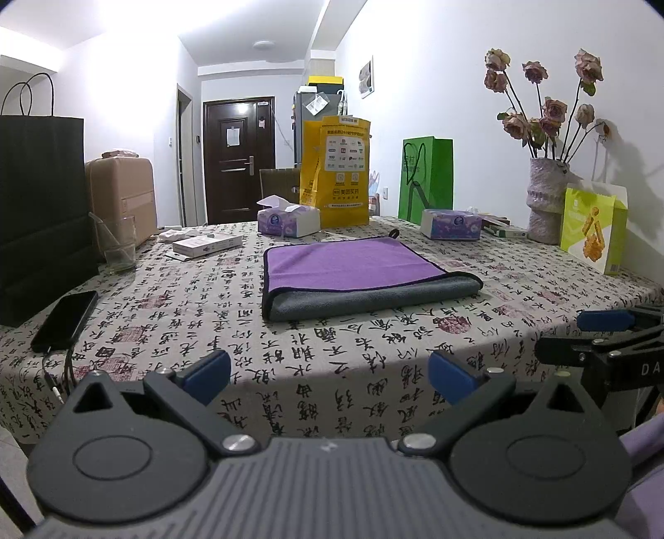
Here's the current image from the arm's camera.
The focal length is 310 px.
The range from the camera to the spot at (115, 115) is 7.1 feet.
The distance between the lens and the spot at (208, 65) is 12.0 feet.
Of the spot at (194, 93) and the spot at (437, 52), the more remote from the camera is the spot at (194, 93).
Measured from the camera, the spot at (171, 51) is 7.9 feet away.
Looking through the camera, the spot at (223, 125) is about 13.8 feet away.
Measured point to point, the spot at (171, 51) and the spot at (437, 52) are 9.7 feet apart.
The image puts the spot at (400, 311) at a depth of 1.2 feet.
